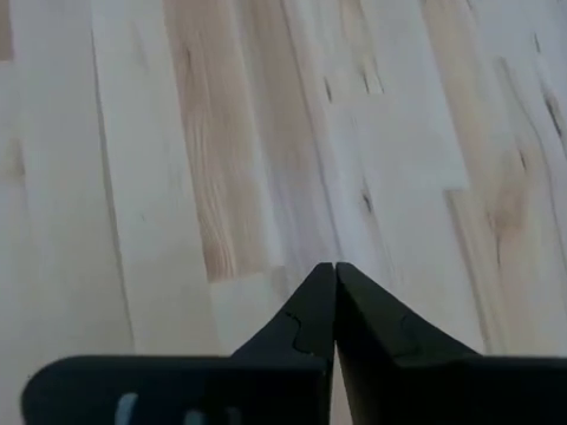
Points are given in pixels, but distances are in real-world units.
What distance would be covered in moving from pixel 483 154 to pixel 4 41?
1.006ft

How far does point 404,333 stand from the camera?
6.5 cm

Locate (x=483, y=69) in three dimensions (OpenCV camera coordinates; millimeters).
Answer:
(143, -102, 269)

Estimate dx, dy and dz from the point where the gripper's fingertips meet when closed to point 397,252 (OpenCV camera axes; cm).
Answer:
(5.6, 0.5, 12.5)

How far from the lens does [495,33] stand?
0.908 feet

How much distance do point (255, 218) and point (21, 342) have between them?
0.14 m

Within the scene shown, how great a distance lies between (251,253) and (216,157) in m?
0.06

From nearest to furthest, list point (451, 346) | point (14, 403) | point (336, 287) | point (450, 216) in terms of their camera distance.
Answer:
point (451, 346), point (336, 287), point (14, 403), point (450, 216)

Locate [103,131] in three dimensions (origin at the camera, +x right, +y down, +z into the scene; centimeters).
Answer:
(-10.5, -4.7, 22.7)

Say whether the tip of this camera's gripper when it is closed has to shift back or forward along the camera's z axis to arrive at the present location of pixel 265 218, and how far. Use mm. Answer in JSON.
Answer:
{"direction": "forward", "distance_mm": 120}

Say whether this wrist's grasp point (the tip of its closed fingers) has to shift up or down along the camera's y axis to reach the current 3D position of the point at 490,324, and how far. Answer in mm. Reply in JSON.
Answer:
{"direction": "down", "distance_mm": 50}

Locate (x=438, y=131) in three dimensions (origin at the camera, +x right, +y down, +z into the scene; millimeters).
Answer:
(104, -54, 254)

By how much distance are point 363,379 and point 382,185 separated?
180 mm

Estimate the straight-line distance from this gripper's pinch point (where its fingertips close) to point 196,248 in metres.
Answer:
0.13

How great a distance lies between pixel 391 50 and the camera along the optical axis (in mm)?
263

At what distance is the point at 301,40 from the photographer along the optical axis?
10.06 inches

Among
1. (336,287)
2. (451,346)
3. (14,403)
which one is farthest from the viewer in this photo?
(14,403)

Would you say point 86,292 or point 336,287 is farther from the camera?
point 86,292

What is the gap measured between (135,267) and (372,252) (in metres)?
0.14

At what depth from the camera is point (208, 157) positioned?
232mm

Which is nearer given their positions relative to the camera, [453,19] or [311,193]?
[311,193]

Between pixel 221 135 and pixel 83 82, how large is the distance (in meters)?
0.09

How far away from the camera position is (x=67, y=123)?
0.23 metres

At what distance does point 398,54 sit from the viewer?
0.861 feet

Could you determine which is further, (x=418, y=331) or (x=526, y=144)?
(x=526, y=144)

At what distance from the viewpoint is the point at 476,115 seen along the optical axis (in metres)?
0.26

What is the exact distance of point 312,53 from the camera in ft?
0.83
